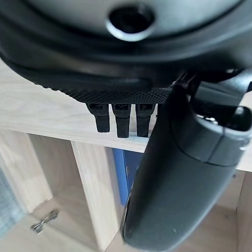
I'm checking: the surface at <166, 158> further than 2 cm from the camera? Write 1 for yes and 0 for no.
1
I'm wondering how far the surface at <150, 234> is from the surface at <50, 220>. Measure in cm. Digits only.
67.1
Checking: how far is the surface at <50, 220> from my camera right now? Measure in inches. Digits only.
23.5
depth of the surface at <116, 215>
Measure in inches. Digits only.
19.5
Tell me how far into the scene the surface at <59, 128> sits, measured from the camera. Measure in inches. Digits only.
13.3
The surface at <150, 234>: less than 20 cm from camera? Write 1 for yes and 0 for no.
1
